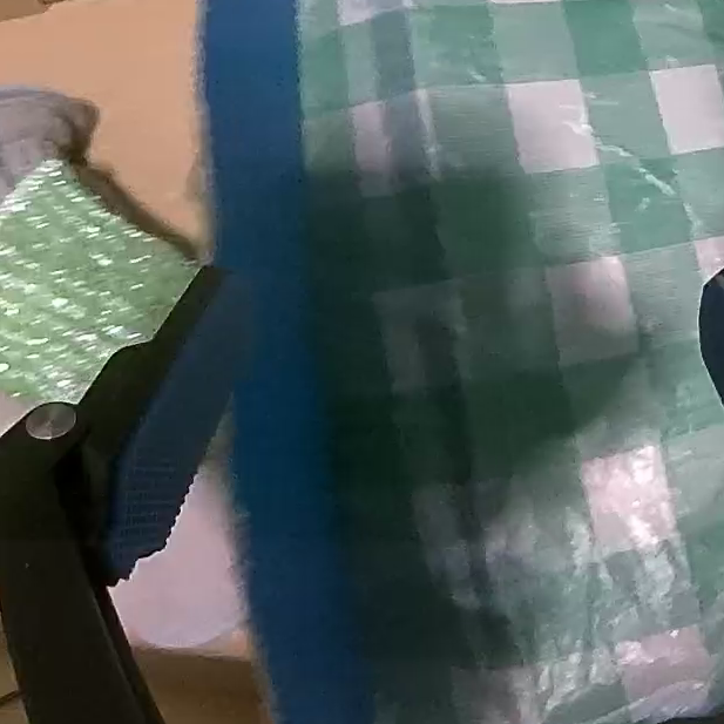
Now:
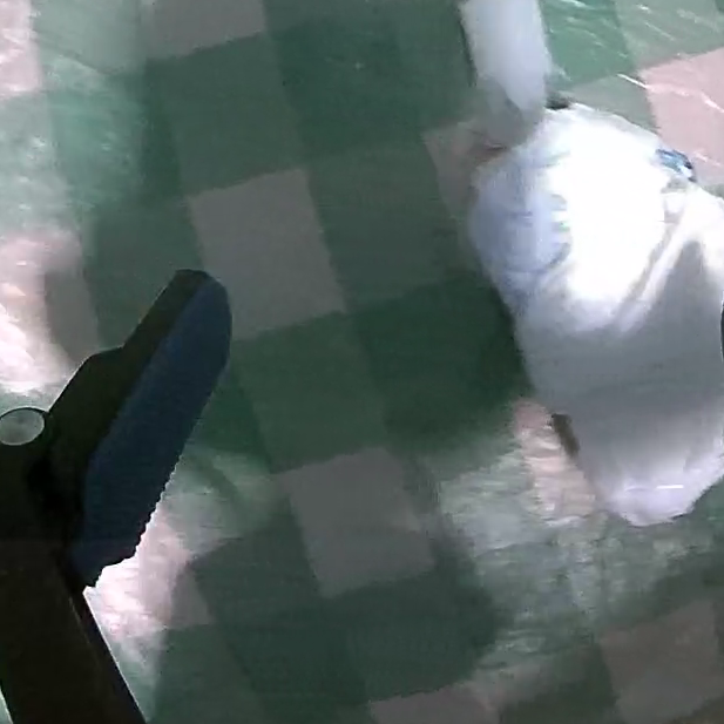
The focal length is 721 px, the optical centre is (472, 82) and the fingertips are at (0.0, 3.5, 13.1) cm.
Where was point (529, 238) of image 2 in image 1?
out of view
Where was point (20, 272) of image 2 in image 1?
[587, 280]
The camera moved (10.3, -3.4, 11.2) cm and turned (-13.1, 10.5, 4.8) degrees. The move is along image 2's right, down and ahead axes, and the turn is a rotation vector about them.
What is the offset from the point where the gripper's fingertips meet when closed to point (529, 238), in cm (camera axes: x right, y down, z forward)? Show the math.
In image 1: out of view, so can't triangulate
Depth ≈ 13.9 cm
Right of the camera = (x - centre x) × depth / focal length = (529 - 472) × 13.9 / 721 = 1.1 cm
Down from the camera = (y - centre y) × depth / focal length = (238 - 82) × 13.9 / 721 = 3.0 cm
Offset = (right, down, depth) - fingertips = (1.1, 3.0, 13.9) - (0.0, 3.5, 13.1) = (1.1, -0.5, 0.8) cm
Would closing now pinch that exact spot? maybe
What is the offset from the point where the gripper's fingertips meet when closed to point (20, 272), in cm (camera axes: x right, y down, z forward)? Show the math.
In image 1: (587, 280)
Lens distortion: too large to triangulate
Depth ≈ 14.2 cm
Right of the camera ≈ -10.7 cm
Down from the camera ≈ 4.5 cm
Offset = (right, down, depth) - fingertips = (-10.7, 4.5, 14.2) - (0.0, 3.5, 13.1) = (-10.7, 1.0, 1.1) cm
Would closing now pinch that exact spot? no
